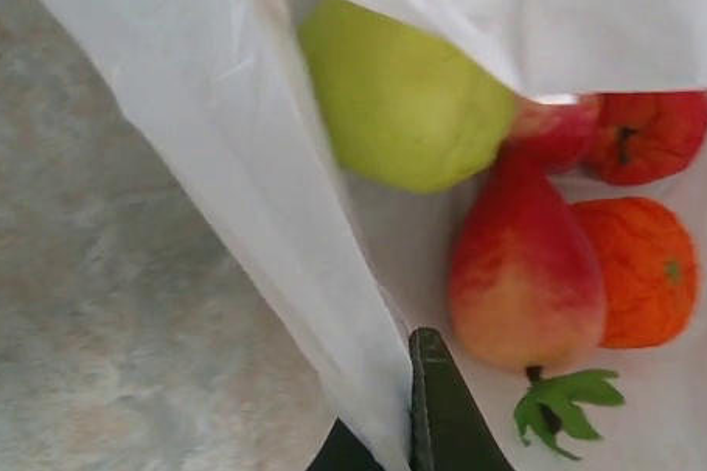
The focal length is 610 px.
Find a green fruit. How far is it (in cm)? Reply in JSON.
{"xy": [403, 95], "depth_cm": 15.5}
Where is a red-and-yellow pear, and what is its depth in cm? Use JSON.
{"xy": [524, 274], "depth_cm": 18.1}
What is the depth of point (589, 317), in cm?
18.7
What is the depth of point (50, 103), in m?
0.144
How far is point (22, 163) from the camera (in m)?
0.137
